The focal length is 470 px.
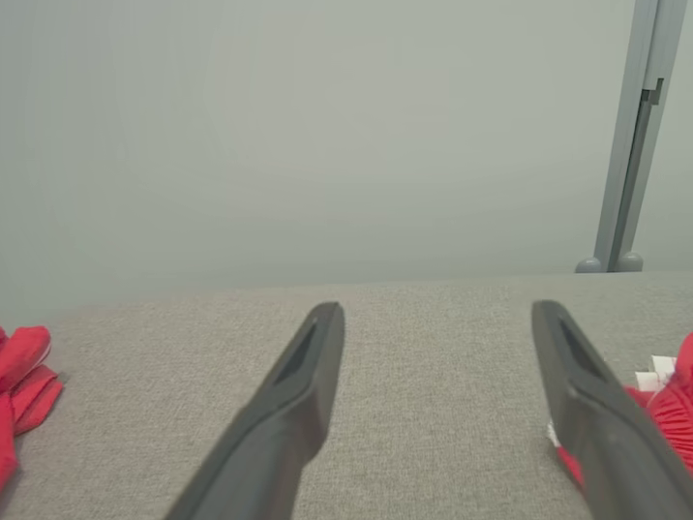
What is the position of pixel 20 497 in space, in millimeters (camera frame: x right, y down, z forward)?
(-160, 118, 260)

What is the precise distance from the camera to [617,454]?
0.06m

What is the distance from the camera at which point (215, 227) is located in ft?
2.38

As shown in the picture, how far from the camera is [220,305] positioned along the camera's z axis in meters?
0.43

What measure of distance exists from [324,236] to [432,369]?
44.0 centimetres

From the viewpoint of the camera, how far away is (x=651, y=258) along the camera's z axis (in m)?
0.69

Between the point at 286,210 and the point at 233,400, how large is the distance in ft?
1.42

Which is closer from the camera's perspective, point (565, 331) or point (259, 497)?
point (259, 497)

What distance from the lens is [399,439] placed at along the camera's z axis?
0.25 meters

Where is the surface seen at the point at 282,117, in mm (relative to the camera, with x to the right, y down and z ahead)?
(-79, -182, 650)

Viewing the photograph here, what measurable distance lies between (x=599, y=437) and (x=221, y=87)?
2.142 feet

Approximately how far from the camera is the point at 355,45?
0.60m

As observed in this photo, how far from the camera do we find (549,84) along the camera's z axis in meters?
0.59

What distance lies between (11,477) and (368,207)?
501 mm

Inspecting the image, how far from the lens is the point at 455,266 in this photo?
2.355 ft

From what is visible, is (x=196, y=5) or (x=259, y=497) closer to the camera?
(x=259, y=497)

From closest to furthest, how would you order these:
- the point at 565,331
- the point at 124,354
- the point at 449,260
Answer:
the point at 565,331, the point at 124,354, the point at 449,260

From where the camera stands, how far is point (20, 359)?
12.40 inches

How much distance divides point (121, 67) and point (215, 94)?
11.0 cm

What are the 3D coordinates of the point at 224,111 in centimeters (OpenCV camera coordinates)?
(-15.0, -18.7, 65.4)

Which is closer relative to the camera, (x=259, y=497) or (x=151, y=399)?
(x=259, y=497)

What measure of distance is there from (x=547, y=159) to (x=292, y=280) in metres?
0.41

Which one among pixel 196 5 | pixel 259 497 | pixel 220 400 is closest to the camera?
pixel 259 497
